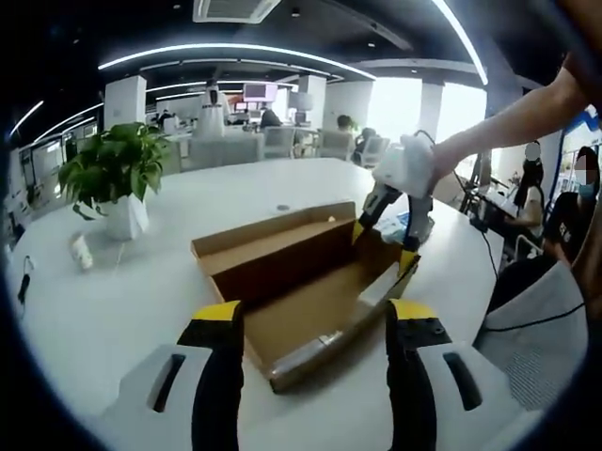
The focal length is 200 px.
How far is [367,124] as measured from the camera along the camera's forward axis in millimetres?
5152

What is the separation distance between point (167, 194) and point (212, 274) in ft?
2.053

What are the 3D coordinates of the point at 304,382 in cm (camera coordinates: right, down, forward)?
(-0.6, 20.6, 18.7)

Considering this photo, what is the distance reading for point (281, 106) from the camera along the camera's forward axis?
13.160 ft

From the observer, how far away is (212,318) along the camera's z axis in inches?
3.21

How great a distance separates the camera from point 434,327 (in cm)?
6.8

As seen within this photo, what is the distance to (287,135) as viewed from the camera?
2.609 meters

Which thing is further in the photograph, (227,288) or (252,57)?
(252,57)

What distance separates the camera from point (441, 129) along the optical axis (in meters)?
3.627

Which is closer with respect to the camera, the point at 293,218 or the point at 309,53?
the point at 293,218

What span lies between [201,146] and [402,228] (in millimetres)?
1113

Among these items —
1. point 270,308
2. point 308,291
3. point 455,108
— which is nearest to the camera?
point 270,308

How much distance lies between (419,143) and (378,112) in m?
5.706

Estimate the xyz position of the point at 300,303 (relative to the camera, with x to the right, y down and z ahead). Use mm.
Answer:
(-14, 137, 302)

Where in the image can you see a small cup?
(80, 252)

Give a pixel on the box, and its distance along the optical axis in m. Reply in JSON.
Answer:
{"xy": [282, 282], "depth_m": 0.315}

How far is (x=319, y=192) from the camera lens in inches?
29.47

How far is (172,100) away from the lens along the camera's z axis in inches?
174.31

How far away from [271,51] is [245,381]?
540.6 centimetres

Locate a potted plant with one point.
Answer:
[108,169]
